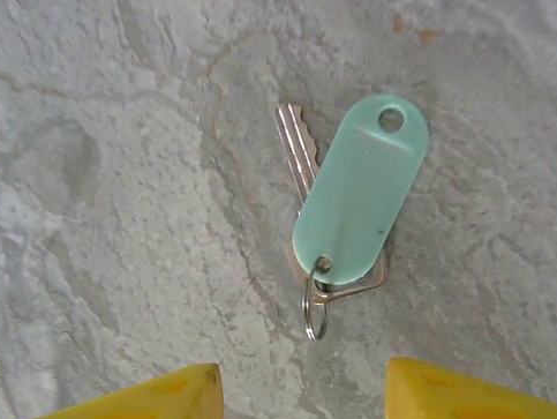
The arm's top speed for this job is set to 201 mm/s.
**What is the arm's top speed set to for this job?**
The arm's top speed is set to 201 mm/s.

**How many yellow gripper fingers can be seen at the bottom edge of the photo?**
There are two yellow gripper fingers.

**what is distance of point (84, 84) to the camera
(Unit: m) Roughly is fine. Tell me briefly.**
Point (84, 84) lies at roughly 0.14 m from the camera.

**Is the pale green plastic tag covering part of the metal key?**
Yes, the tag lies over part of the key.

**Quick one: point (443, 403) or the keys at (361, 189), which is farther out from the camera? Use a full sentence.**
Given the keys at (361, 189) and point (443, 403), the farther one from the lens is the keys at (361, 189).

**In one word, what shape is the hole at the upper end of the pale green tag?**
Round

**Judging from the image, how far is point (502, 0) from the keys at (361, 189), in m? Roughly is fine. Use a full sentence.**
Going straight from point (502, 0) to the keys at (361, 189) covers 0.06 m.

